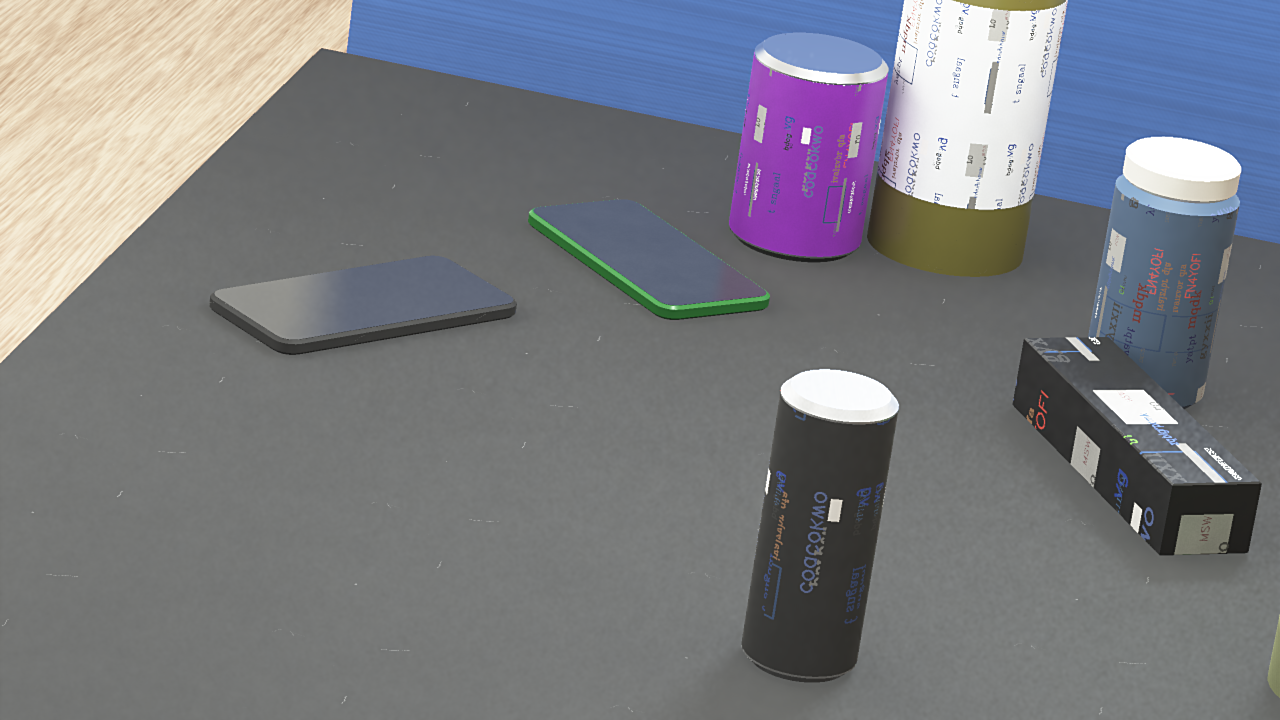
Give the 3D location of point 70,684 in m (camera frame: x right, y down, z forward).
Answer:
(-0.245, 0.140, 2.152)

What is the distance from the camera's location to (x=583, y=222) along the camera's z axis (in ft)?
8.97

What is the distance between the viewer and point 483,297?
2.61 meters

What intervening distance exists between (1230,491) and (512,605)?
14.92 inches

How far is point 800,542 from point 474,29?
0.90m

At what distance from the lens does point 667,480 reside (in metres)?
2.44

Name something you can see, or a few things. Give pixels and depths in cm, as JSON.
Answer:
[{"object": "jar", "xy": [1168, 260], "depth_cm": 256.8}, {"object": "can", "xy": [808, 147], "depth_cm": 271.5}]

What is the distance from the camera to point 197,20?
16.884 feet

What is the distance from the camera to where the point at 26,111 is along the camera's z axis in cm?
483.0

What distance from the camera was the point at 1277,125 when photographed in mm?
2963

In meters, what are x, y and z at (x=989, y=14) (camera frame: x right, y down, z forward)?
(0.188, -0.186, 2.699)

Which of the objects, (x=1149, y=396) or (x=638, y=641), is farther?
(x=1149, y=396)

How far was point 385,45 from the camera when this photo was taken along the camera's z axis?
3.08 meters

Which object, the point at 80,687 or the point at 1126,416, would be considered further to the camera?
the point at 1126,416

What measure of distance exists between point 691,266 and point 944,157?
0.16 meters

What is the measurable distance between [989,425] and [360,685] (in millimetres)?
492

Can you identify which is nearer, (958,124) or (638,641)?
(638,641)

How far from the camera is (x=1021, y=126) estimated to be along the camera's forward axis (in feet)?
8.96
